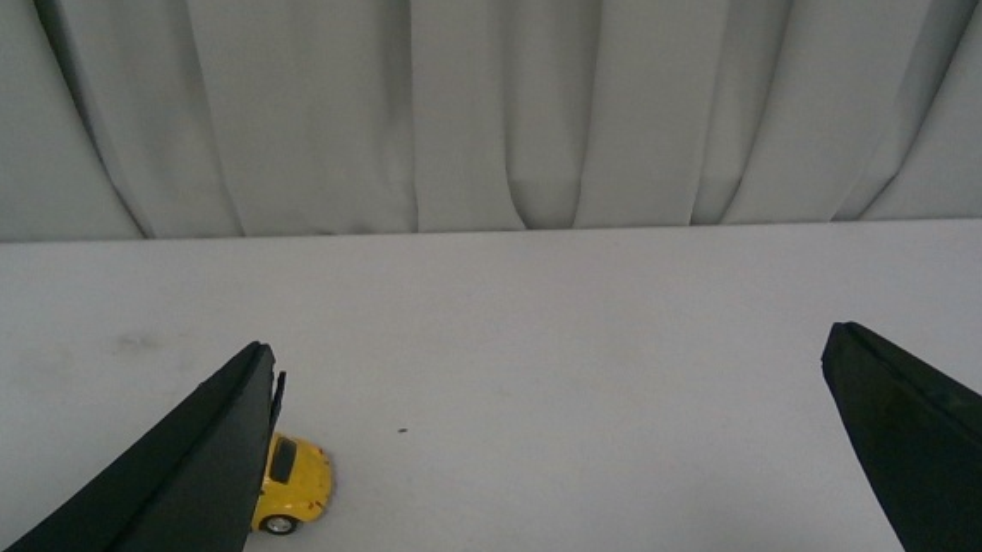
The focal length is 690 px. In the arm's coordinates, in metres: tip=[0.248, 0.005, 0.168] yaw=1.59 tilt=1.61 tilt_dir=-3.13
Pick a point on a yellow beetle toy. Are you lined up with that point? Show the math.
Yellow beetle toy: at (295, 482)
Going straight down, the gripper lands: below the image
Offset right in the image ≈ -0.096 m
Offset up in the image ≈ 0.146 m
Image right, in the arm's axes = (cos(yaw), sin(yaw)) = (cos(1.59), sin(1.59)) = (-0.019, 1.000)
Image up, in the arm's axes = (-sin(yaw), cos(yaw)) = (-1.000, -0.019)
Move = offset right · image right + offset up · image up = -0.096 · (-0.019, 1.000) + 0.146 · (-1.000, -0.019) = (-0.144, -0.099) m
Goal = tip + move = (0.248, 0.005) + (-0.144, -0.099) = (0.104, -0.094) m
Length of the move = √((-0.144)² + (-0.099)²) = 0.175 m
Lined up (within 0.02 m)? 0.175 ≥ 0.02, so no
